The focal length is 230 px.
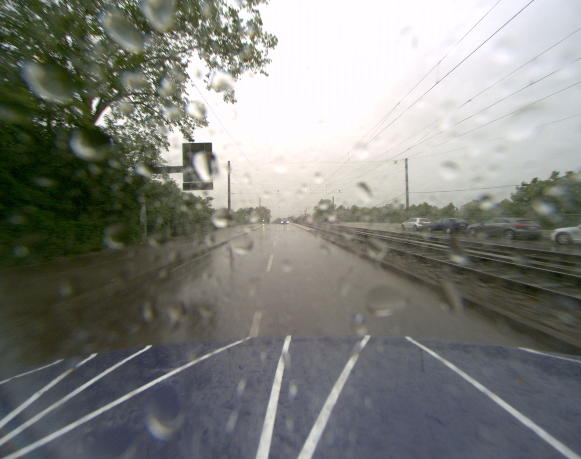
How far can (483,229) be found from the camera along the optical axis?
17347 millimetres

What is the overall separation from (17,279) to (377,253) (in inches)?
454

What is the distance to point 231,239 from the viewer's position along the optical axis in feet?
60.0

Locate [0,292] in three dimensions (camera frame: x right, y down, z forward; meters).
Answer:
(-6.50, 1.39, 5.24)

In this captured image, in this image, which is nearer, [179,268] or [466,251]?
[179,268]

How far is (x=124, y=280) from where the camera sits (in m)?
6.28

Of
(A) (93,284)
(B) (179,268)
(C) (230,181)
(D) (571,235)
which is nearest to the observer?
(A) (93,284)

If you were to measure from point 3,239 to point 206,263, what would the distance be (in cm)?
569

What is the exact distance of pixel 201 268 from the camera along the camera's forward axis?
327 inches

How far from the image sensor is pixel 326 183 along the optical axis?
3994cm

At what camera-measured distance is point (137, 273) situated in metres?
7.03

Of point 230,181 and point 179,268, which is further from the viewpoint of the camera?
point 230,181

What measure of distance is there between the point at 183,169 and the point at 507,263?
15436 mm

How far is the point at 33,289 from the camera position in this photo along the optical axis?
18.0 feet

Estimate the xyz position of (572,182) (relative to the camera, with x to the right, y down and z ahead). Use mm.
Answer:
(25529, -4293, 21123)

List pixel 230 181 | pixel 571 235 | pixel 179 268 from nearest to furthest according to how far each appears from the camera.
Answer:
1. pixel 179 268
2. pixel 571 235
3. pixel 230 181

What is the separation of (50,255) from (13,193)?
2.27 metres

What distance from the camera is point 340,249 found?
1136cm

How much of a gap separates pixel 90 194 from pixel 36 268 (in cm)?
397

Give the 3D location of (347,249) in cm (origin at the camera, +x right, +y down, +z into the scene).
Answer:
(251, 87, 1045)

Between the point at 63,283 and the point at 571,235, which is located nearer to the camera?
the point at 63,283

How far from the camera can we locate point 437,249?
971 centimetres

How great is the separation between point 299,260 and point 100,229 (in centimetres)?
883
